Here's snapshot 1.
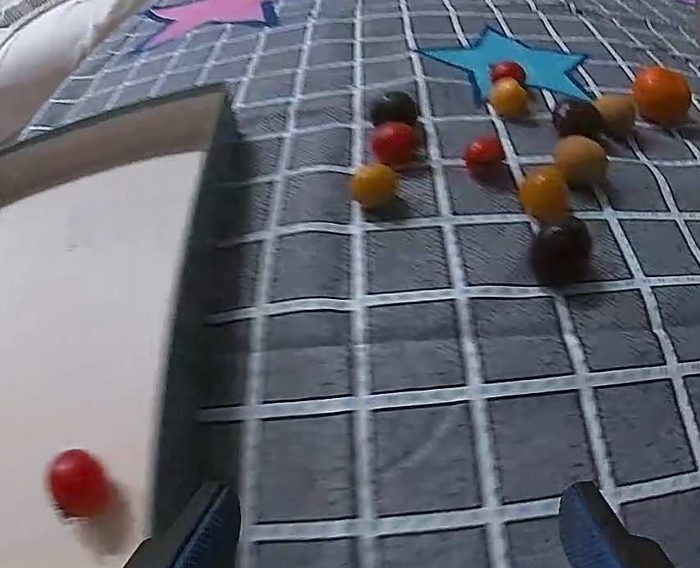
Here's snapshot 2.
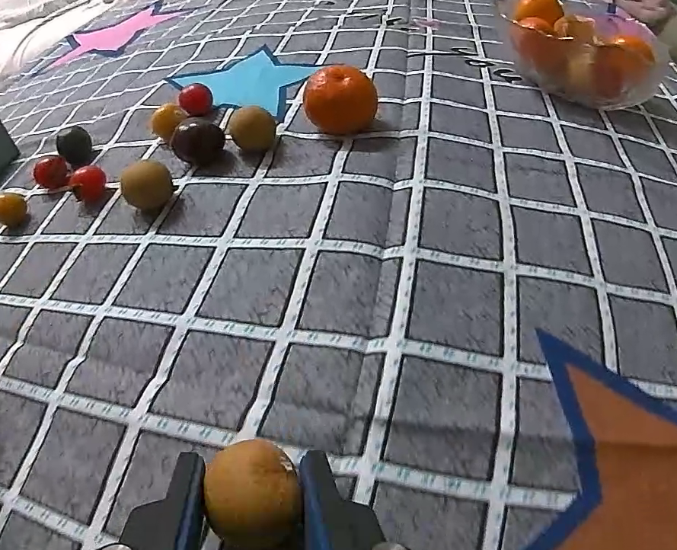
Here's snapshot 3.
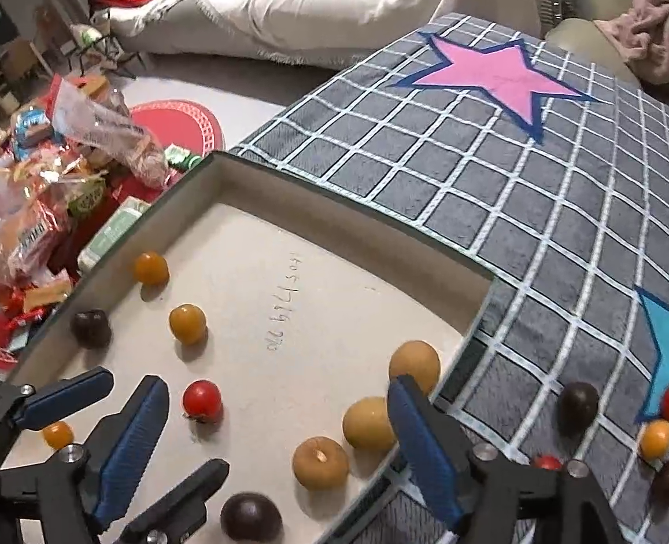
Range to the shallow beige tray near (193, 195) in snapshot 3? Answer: roughly 0.243 metres
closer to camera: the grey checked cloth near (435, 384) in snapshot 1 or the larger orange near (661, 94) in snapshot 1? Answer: the grey checked cloth
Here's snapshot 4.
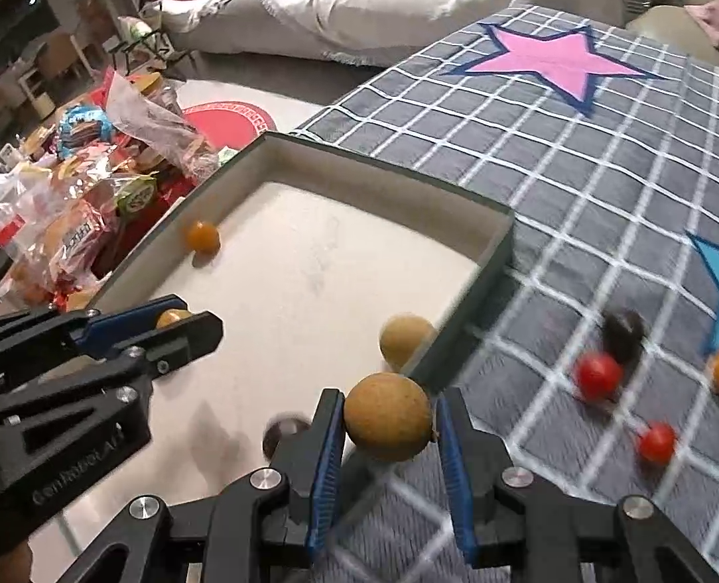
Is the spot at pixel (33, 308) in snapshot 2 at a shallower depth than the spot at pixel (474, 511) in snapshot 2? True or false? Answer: false
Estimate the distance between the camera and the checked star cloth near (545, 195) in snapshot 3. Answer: roughly 0.224 metres
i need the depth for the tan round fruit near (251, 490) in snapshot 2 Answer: roughly 0.098 metres
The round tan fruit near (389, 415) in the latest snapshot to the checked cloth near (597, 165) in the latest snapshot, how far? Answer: roughly 0.254 metres
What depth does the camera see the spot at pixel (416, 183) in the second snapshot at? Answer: roughly 0.210 metres
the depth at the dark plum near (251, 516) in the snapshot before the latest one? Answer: roughly 0.123 metres
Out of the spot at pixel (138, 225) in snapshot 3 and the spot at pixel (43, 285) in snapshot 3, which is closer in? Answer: the spot at pixel (138, 225) in snapshot 3
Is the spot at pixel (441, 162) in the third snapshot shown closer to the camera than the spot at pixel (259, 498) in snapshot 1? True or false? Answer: false
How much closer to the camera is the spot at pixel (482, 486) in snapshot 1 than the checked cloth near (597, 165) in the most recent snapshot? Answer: 0.106 metres
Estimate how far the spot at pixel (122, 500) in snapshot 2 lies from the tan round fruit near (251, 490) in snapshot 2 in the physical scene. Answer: roughly 0.056 metres
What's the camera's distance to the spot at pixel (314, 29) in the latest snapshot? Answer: roughly 1.234 metres
